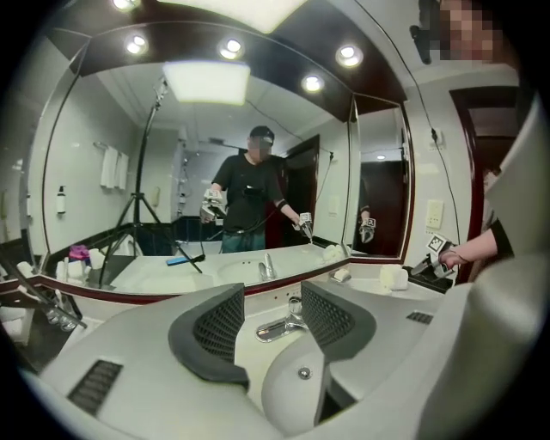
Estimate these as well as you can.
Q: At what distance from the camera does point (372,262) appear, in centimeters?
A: Looks like 61.1 centimeters.
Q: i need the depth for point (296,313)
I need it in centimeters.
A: 33.9 centimeters or so.
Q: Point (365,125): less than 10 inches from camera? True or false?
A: false
